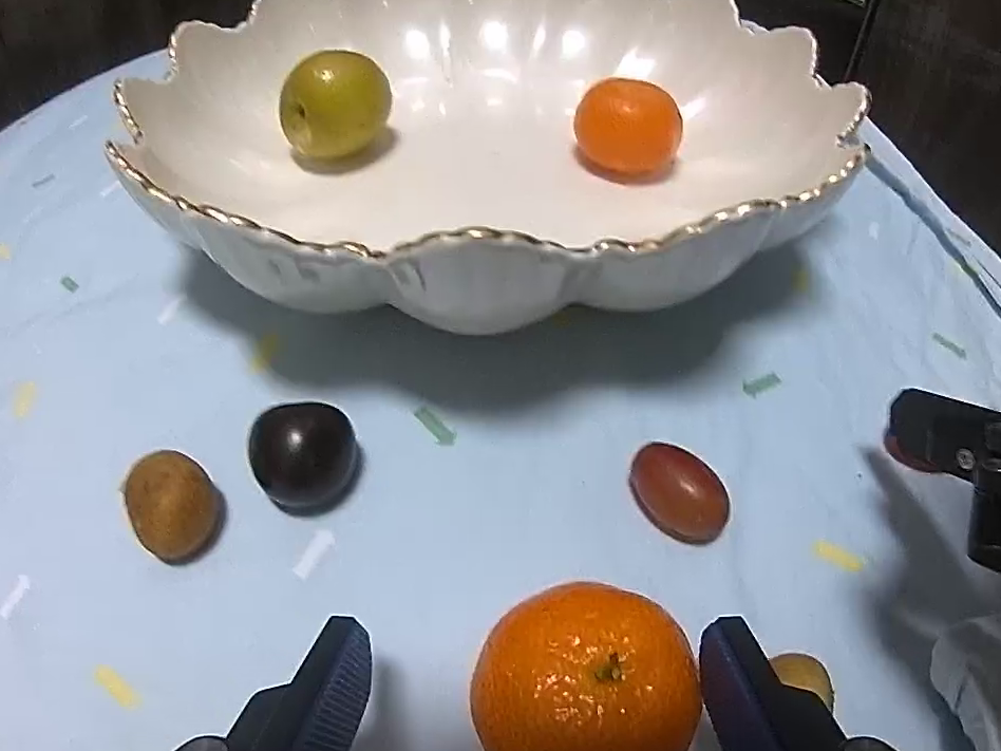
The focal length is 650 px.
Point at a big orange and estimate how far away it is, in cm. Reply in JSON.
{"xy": [587, 691], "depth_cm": 10.7}
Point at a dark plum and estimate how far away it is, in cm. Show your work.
Position in the image: (304, 456)
Edge pixels: (304, 402), (304, 515)
Apparent span = 515 − 402 = 113 px
Actual span ≈ 2.9 cm
Distance = focal length × actual span ÷ apparent span = 650 × 2.9 ÷ 113 = 16.7 cm
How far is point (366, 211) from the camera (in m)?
0.227
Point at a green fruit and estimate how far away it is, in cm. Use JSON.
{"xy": [336, 101], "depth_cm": 21.6}
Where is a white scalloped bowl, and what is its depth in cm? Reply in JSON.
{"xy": [478, 270], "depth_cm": 13.2}
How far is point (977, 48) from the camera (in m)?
0.333
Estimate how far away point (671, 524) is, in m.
0.161
